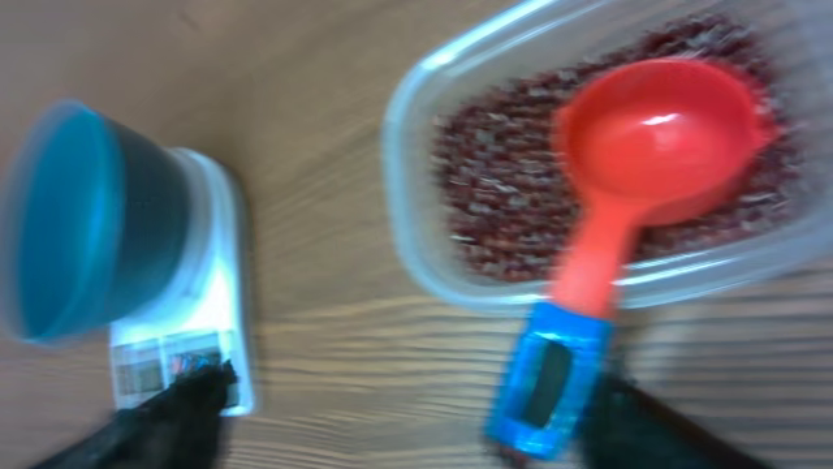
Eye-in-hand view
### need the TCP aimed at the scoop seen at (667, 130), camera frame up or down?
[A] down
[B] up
B

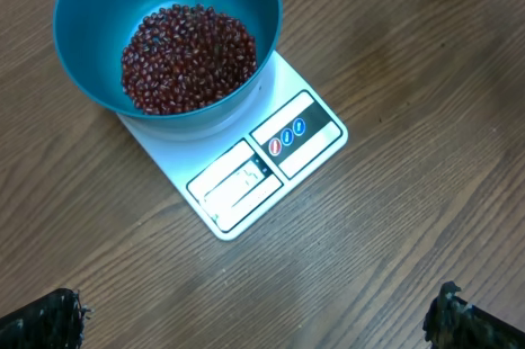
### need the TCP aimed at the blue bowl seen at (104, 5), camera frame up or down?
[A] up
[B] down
A

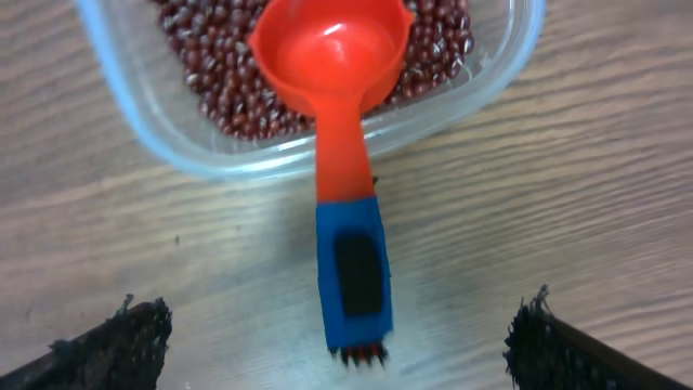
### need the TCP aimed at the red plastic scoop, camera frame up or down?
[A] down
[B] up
B

